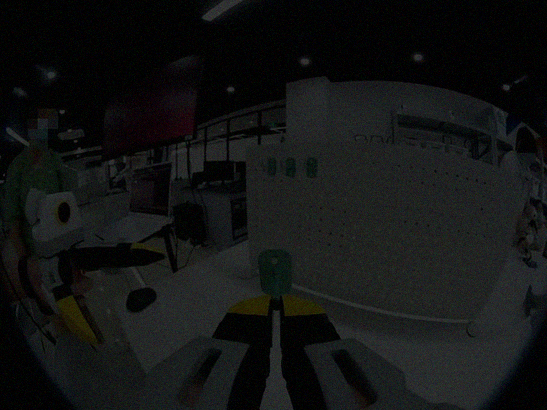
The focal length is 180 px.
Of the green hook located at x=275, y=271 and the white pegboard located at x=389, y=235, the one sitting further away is the white pegboard.
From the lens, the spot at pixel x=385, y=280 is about 322 mm away.
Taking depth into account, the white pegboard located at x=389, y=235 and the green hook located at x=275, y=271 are 283 mm apart.
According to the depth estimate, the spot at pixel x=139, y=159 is 3843 mm from the camera.
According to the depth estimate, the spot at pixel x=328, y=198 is 366 mm from the camera.
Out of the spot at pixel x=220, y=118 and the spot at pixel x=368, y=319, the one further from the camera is the spot at pixel x=220, y=118.
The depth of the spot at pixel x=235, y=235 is 2407 mm.
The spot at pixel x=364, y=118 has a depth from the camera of 2226 mm.
